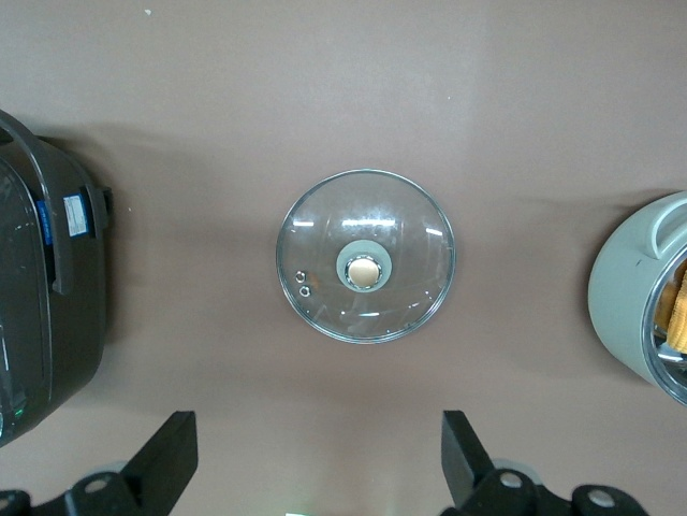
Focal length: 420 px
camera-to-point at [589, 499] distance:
9 cm
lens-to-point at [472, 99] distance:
51 cm
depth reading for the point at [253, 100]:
52 cm
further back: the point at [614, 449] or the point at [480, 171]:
The point at [614, 449]
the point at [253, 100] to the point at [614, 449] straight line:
71 cm
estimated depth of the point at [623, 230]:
50 cm
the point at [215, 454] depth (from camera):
65 cm
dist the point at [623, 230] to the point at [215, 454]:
66 cm
